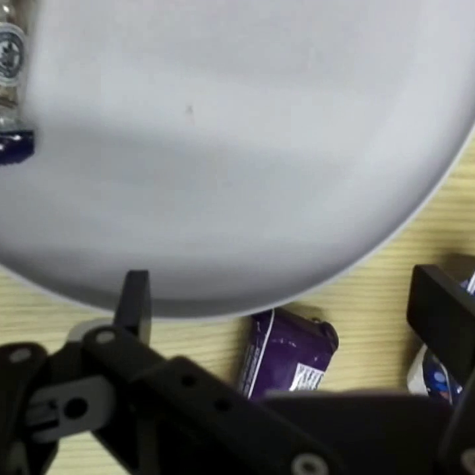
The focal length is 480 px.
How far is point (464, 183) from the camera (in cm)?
24.0
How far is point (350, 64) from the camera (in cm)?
21.0
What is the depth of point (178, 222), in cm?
21.4
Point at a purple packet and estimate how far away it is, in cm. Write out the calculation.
Position in the image: (287, 355)
Opposite edges: (246, 350), (328, 364)
Size in the image = sqrt((328 - 246)**2 + (364 - 350)**2) = 83 px
Actual size ~ 3.9 cm
Depth = focal length * actual size / size in the image = 480 * 3.9 / 83 = 22.6 cm
